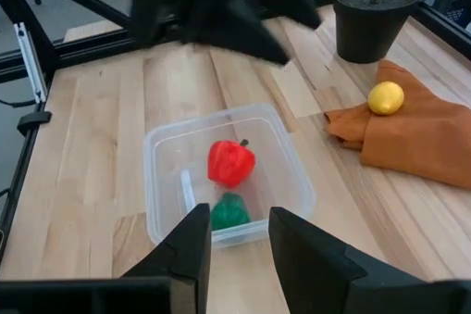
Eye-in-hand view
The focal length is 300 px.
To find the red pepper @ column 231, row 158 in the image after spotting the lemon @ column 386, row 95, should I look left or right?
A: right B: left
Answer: B
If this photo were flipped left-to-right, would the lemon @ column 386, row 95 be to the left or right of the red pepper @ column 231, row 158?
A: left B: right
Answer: A
